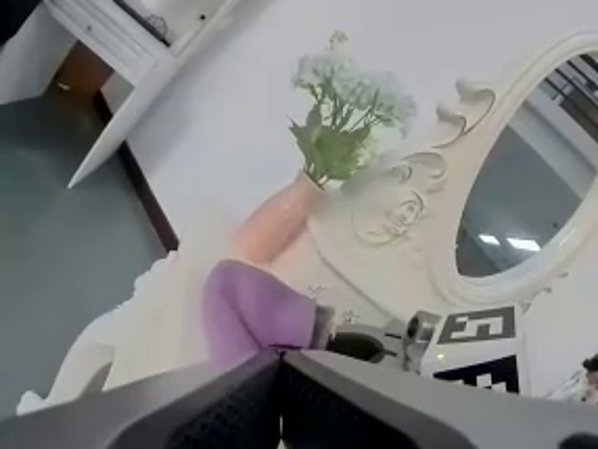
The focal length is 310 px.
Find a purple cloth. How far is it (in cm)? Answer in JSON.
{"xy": [251, 310], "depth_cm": 26.1}
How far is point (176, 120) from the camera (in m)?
1.730
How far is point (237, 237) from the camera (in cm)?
40.1
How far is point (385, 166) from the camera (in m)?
0.445
